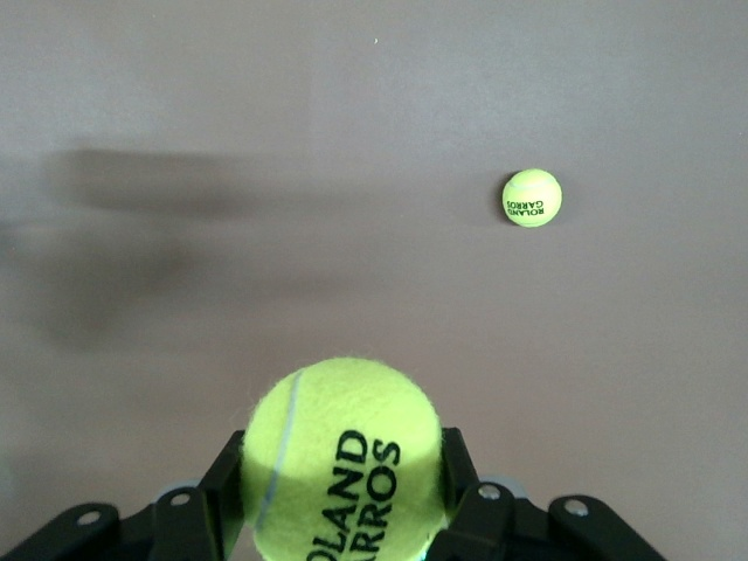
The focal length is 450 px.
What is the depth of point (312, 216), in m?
0.59
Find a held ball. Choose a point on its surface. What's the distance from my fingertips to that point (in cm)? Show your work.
Where the fingertips would meet: at (346, 447), depth ~ 16.4 cm
Held ball: at (344, 459), depth ~ 12.5 cm
Forward = object depth - fingertip depth = 12.5 - 16.4 = -3.9 cm
Right of the fingertips ~ 0.2 cm
Down from the fingertips ~ -1.1 cm
Distance = sqrt(forward**2 + right**2 + down**2) = sqrt((-3.9)**2 + 0.2**2 + (-1.1)**2) = 4.1 cm
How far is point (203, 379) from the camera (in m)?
0.67
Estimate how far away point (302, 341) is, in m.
0.65
